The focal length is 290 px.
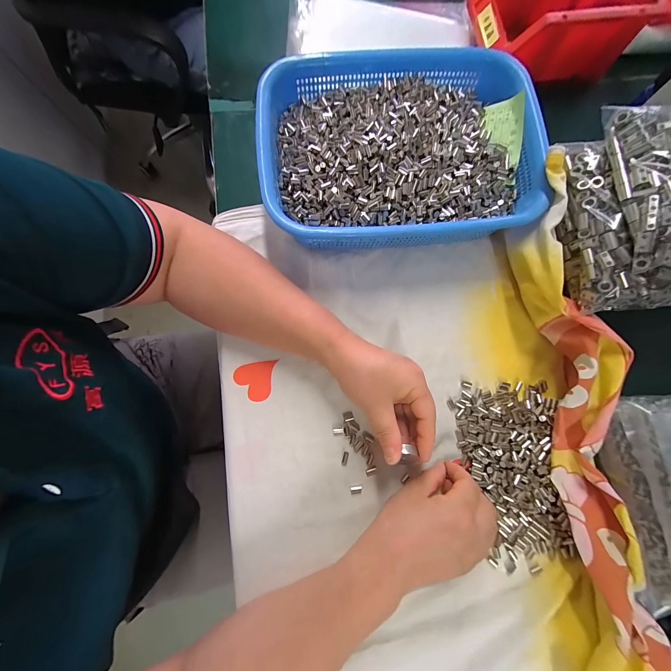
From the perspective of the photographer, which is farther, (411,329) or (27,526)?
(411,329)

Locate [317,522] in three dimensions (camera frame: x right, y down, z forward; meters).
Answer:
(-0.018, 0.186, 0.283)

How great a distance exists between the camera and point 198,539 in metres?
0.429

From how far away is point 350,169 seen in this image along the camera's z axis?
295 millimetres

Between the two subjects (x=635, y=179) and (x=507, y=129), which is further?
(x=507, y=129)

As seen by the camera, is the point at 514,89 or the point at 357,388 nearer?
the point at 357,388

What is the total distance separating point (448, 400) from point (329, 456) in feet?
0.462

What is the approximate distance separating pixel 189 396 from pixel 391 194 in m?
0.392

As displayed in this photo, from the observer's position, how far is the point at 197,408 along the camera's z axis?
433 mm

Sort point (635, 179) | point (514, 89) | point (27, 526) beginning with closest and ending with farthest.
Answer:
1. point (27, 526)
2. point (635, 179)
3. point (514, 89)

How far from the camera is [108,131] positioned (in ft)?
2.957

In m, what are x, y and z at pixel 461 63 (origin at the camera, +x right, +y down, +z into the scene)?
(0.139, -0.298, 0.313)

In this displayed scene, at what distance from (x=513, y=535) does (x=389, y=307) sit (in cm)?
26.2

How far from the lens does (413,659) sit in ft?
0.858

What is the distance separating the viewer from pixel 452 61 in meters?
0.312

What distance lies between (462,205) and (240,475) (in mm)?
357

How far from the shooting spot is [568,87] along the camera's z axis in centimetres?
36.8

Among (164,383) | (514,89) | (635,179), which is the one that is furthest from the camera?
(164,383)

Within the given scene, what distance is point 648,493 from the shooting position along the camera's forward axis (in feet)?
0.846

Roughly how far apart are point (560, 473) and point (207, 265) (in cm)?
39.8

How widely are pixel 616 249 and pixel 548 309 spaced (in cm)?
7.0

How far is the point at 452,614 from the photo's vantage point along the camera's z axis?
0.270 meters

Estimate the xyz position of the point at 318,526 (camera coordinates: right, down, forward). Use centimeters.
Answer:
(-1.6, 18.9, 28.2)
